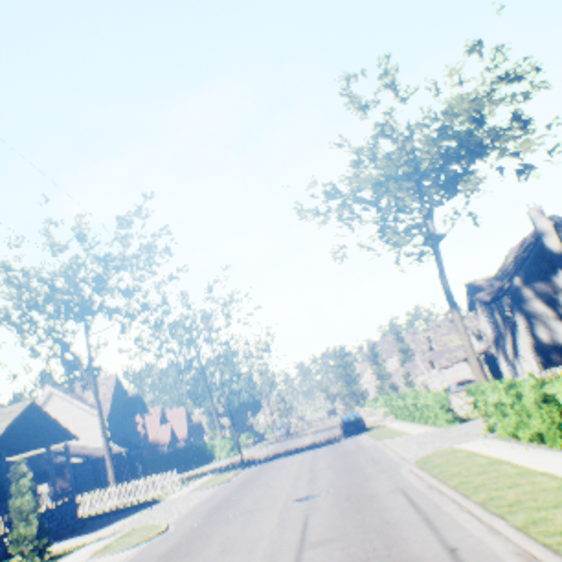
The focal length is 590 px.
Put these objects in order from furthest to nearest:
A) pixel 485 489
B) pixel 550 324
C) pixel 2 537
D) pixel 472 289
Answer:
pixel 472 289 > pixel 550 324 > pixel 2 537 > pixel 485 489

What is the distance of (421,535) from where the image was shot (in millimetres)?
12503

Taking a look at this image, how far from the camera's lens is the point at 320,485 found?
77.0ft

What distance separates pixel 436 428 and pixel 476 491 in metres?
20.4

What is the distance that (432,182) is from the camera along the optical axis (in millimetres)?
45243

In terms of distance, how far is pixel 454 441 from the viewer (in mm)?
26358

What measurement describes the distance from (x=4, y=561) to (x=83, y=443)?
33.9 m

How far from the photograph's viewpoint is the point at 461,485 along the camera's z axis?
626 inches

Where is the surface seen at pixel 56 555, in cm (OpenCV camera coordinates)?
(-865, 1019, 2246)

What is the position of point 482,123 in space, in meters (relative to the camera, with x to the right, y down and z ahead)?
(12.05, -10.04, 38.30)

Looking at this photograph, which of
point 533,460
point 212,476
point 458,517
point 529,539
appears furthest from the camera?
point 212,476

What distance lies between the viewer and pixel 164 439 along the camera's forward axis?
239 ft

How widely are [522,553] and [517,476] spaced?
5.66 m

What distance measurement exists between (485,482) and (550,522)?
4.90 metres

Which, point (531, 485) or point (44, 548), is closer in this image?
point (531, 485)

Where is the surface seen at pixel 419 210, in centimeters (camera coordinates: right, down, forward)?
(828, -475, 3885)

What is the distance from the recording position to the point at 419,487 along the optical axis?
17.9 m

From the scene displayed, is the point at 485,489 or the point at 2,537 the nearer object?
the point at 485,489

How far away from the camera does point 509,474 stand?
1581cm

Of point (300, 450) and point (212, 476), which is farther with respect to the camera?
point (300, 450)

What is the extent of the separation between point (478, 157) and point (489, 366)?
3211cm

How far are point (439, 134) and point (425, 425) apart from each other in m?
17.7

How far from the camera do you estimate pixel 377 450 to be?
31.2 meters
